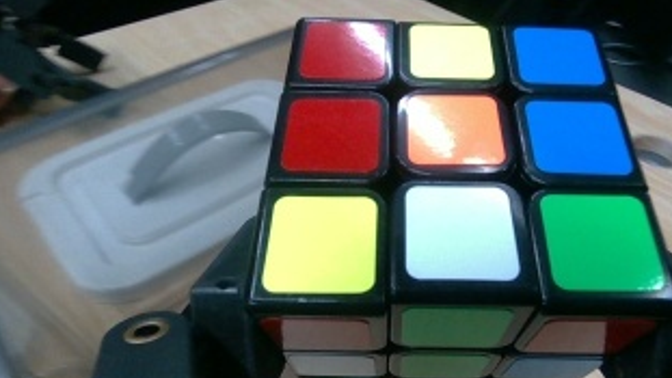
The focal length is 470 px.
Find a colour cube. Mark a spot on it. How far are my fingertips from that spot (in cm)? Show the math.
Where the fingertips would meet: pixel (423, 247), depth: about 11.2 cm
Colour cube: pixel (461, 271), depth: about 5.8 cm
Ahead = object depth - fingertip depth = 5.8 - 11.2 = -5.4 cm
Right of the fingertips: about 0.0 cm
Down from the fingertips: about 0.0 cm
Total distance = sqrt(ahead^2 + right^2 + down^2) = sqrt((-5.4)^2 + 0.0^2 + 0.0^2) = 5.4 cm
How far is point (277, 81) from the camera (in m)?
0.49
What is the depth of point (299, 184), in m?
0.06
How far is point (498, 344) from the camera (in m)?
0.07
